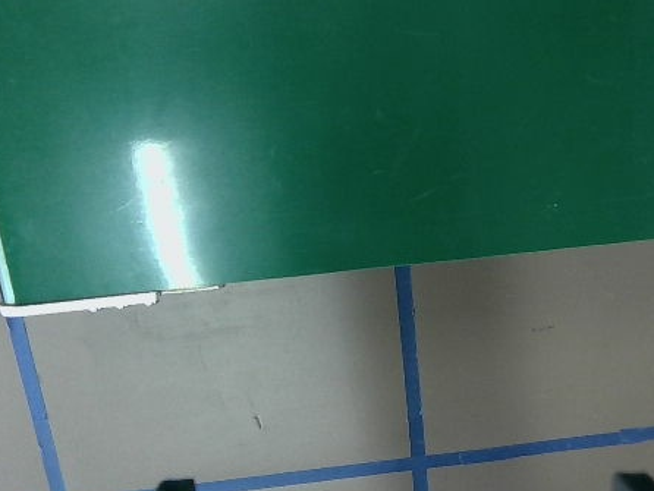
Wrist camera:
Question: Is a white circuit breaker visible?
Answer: no

